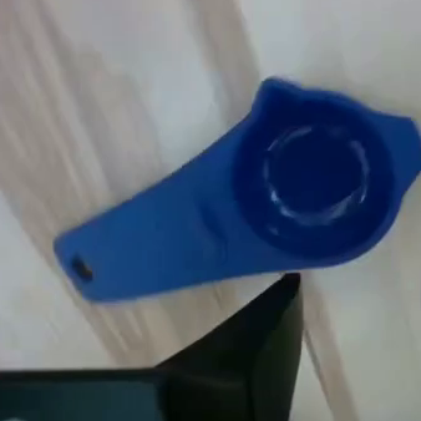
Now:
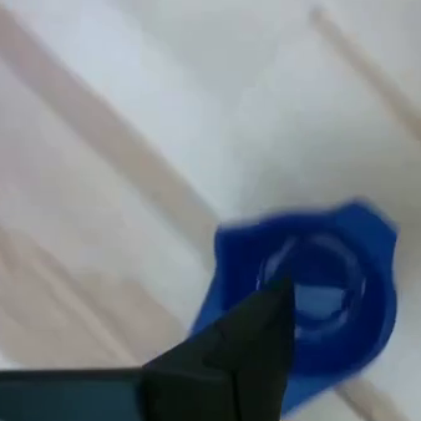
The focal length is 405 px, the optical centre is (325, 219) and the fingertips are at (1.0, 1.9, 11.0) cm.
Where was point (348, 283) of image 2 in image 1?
[357, 188]
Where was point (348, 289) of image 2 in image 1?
[353, 192]
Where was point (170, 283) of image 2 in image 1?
[176, 106]
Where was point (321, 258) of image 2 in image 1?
[341, 153]
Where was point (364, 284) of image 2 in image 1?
[365, 193]
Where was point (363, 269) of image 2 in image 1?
[369, 180]
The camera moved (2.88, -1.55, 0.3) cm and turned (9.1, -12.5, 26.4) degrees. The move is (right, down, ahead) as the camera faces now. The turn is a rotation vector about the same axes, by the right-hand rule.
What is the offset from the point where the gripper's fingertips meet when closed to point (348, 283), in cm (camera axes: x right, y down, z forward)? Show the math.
Match in image 1: (357, 188)
Lens distortion: small
Without the rotation = (357, 188) rotated by (-9.1, 12.5, -26.4) degrees = (443, 218)
Shift in x = 443 - 348 = 95 px
Pixels from centre = 443 - 325 = 118 px
Depth = (focal length * move right - pixels from centre * move ahead) / shift = (405 * 2.88 - 118 * 0.3) / 95 = (1166.4 - 35.4) / 95 = 1131 / 95 = 11.9 cm
Right of the camera = (x - centre x) * depth / focal length = (348 - 325) * 11.9 / 405 = 0.7 cm
Down from the camera = (y - centre y) * depth / focal length = (283 - 219) * 11.9 / 405 = 1.9 cm
Offset = (right, down, depth) - fingertips = (0.7, 1.9, 11.9) - (1.0, 1.9, 11.0) = (-0.3, 0.0, 0.9) cm
Between the fingers? maybe
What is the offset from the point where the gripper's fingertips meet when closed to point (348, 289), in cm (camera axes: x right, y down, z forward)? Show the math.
Match in image 1: (353, 192)
Lens distortion: small
Without the rotation = (353, 192) rotated by (-9.1, 12.5, -26.4) degrees = (441, 224)
Shift in x = 441 - 348 = 93 px
Pixels from centre = 441 - 325 = 116 px
Depth = (focal length * move right - pixels from centre * move ahead) / shift = (405 * 2.88 - 116 * 0.3) / 93 = (1166.4 - 34.8) / 93 = 1131.6 / 93 = 12.2 cm
Right of the camera = (x - centre x) * depth / focal length = (348 - 325) * 12.2 / 405 = 0.7 cm
Down from the camera = (y - centre y) * depth / focal length = (289 - 219) * 12.2 / 405 = 2.1 cm
Offset = (right, down, depth) - fingertips = (0.7, 2.1, 12.2) - (1.0, 1.9, 11.0) = (-0.3, 0.2, 1.2) cm
Between the fingers? maybe
